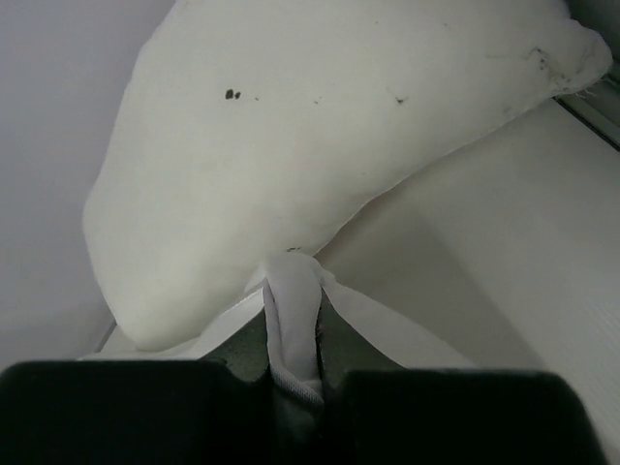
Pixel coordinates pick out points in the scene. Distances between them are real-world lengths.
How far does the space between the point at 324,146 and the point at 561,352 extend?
252 mm

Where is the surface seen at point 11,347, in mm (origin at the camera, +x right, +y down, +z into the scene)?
(-626, 234, 786)

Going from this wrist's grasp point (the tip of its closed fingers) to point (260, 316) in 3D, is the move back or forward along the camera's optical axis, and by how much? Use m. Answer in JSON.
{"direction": "back", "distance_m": 0.041}

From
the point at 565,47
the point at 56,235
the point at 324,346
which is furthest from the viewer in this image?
the point at 56,235

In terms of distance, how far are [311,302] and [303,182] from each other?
19.6cm

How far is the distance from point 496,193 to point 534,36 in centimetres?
13.6

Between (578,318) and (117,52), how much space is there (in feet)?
1.746

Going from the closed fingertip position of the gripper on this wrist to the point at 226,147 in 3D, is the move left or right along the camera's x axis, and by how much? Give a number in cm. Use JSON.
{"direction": "left", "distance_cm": 6.8}

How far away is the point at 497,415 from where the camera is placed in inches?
1.25

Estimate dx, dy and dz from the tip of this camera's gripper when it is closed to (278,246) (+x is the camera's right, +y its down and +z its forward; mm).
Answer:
(-26, -10, 207)

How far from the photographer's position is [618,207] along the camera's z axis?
0.932 feet

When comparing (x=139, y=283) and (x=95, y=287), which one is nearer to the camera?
(x=139, y=283)

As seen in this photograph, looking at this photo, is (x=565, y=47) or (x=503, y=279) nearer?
(x=565, y=47)

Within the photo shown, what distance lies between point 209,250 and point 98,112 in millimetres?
265

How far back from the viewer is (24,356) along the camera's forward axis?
2.752 feet

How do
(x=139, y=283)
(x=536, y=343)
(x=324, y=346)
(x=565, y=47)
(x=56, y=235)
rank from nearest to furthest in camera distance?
(x=324, y=346) < (x=565, y=47) < (x=536, y=343) < (x=139, y=283) < (x=56, y=235)

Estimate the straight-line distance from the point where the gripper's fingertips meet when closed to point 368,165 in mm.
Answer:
166

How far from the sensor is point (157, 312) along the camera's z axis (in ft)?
1.433

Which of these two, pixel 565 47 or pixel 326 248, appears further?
pixel 326 248

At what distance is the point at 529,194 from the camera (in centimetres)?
31.9

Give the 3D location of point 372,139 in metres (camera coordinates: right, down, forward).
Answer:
(0.045, -0.069, 0.275)

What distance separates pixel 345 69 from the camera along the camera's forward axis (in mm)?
262

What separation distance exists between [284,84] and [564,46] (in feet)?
0.605

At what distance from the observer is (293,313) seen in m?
0.109

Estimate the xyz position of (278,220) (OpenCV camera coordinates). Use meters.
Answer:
(-0.028, -0.014, 0.334)

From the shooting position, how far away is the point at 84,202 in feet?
1.917

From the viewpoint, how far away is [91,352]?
976 millimetres
